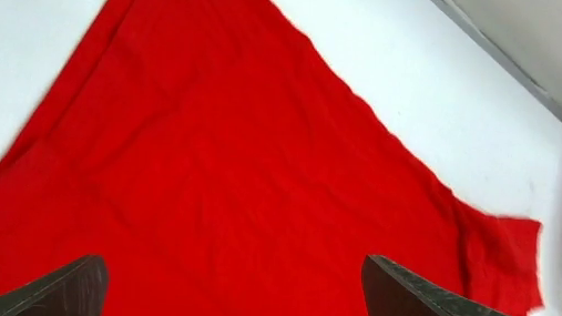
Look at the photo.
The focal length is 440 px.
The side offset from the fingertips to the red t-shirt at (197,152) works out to 1.3 in to the left.
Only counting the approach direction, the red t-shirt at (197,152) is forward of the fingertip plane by 6.5 in.
